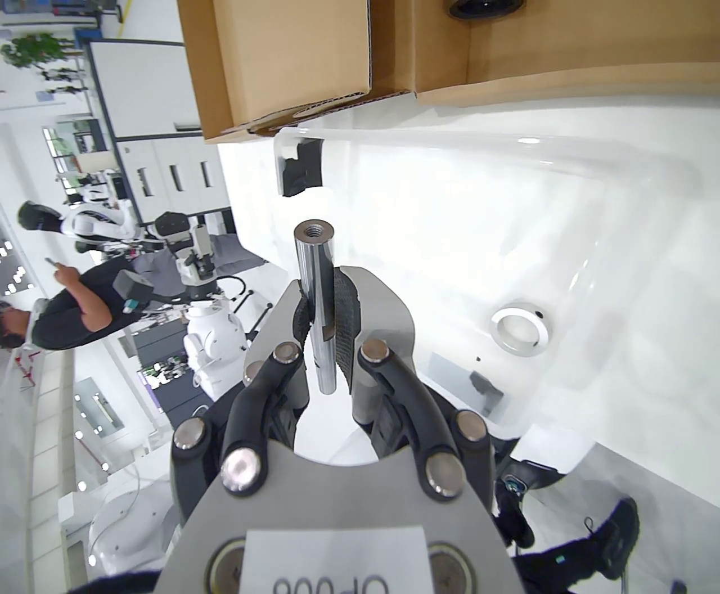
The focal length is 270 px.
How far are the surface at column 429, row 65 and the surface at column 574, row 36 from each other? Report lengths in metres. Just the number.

0.095

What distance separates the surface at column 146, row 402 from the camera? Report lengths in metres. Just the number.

4.998

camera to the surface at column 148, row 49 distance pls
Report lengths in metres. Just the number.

1.015

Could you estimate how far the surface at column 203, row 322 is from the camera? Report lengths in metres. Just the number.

0.493

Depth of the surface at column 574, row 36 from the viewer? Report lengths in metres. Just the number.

0.154

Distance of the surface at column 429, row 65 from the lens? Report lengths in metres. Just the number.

0.184

